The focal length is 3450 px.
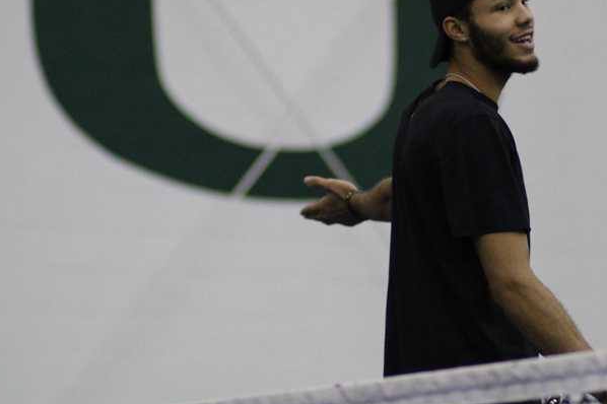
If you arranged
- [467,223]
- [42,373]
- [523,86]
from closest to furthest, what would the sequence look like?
[467,223] < [42,373] < [523,86]

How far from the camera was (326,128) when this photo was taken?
52.5 ft

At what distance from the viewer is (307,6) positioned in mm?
16027

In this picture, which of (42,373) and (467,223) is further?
(42,373)

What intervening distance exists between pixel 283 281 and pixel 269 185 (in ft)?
1.47

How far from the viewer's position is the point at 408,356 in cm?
632

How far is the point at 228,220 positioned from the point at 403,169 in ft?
29.7

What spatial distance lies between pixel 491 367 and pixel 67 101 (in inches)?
353

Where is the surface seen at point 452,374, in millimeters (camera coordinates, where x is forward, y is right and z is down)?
(5871, 253, 292)

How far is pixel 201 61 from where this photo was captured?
15.4m

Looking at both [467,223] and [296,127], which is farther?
[296,127]

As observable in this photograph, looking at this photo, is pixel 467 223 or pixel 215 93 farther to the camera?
pixel 215 93

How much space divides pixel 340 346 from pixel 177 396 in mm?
1156

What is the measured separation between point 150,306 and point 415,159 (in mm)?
8657

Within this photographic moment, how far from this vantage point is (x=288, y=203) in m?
15.8

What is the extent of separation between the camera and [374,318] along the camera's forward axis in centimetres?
1617

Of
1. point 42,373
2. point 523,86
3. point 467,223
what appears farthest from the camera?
point 523,86

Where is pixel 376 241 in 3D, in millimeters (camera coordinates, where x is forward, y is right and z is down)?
(16171, 340, 183)

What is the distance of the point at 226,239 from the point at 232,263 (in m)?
0.11

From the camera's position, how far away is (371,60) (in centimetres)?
1634

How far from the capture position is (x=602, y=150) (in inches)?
700

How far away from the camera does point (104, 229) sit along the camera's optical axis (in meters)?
14.7

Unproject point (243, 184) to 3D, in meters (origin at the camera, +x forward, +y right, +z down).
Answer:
(15.57, -0.27, -0.08)
